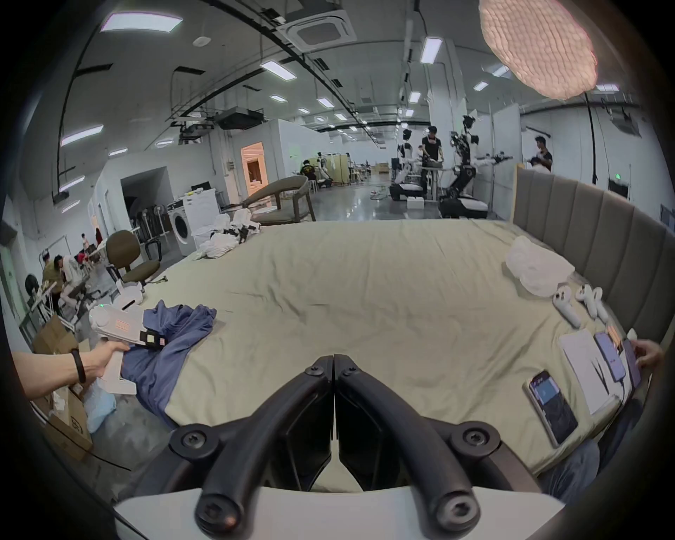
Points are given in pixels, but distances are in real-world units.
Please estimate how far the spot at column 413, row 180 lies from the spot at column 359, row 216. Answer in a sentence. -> The actual distance between the spot at column 413, row 180 and the spot at column 359, row 216 is close to 181.5cm.
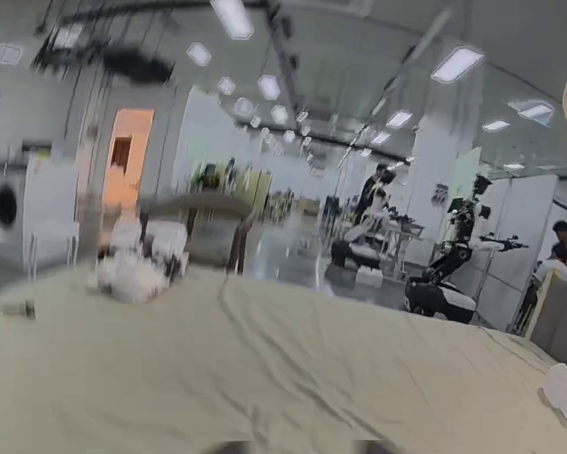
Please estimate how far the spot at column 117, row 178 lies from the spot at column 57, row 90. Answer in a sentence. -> The actual distance between the spot at column 117, row 178 and the spot at column 57, row 90 is close to 269.9cm.
